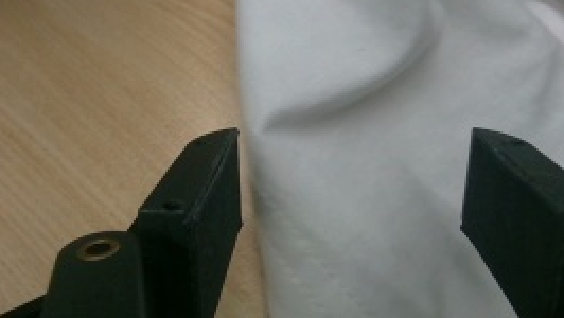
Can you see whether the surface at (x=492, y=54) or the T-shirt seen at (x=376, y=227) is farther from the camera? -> surface at (x=492, y=54)
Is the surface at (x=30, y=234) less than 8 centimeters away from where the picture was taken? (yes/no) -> no
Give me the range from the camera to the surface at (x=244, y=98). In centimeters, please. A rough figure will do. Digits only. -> 12
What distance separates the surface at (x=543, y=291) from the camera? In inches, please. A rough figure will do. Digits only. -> 3
